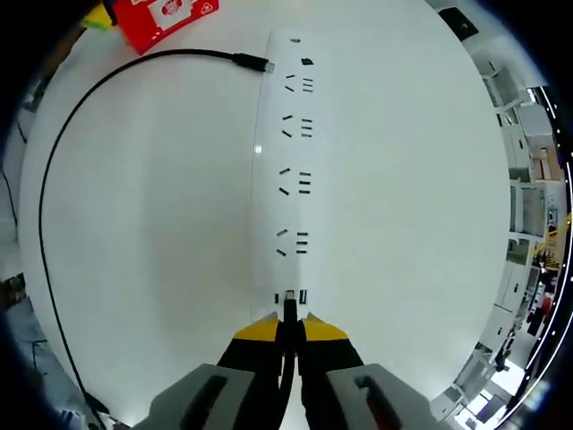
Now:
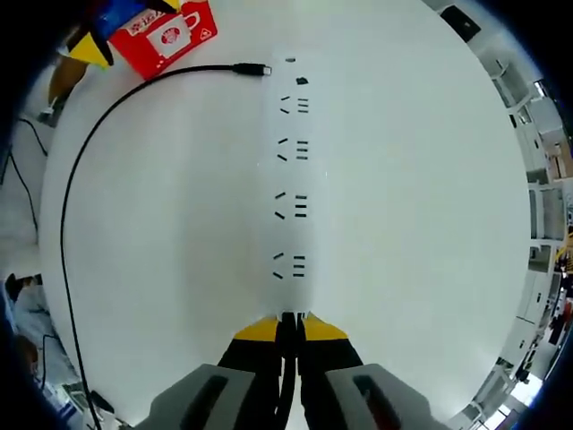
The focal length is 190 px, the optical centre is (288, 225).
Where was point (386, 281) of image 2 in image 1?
[382, 259]
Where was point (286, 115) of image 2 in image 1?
[290, 92]
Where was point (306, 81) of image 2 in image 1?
[311, 63]
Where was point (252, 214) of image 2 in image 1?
[255, 190]
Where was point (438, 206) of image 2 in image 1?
[428, 191]
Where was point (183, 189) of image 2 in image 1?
[180, 163]
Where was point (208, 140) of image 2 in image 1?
[208, 112]
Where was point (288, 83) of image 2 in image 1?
[293, 63]
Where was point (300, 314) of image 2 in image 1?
[302, 293]
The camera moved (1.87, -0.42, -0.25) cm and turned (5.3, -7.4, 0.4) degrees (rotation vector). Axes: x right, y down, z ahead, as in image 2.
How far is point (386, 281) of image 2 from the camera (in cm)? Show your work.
In image 1: (382, 259)
Lens distortion: too large to triangulate
Depth by eye ≈ 13.1 cm
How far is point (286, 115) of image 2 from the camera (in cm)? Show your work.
In image 1: (290, 92)
Lens distortion: too large to triangulate
Depth by eye ≈ 12.9 cm
